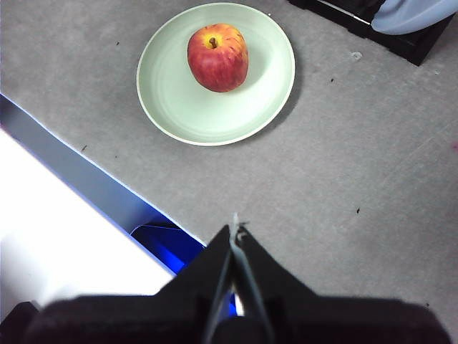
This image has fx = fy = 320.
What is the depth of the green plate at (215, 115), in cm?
40.6
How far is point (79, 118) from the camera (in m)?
0.44
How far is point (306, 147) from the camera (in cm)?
38.9
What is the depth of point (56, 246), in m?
0.39
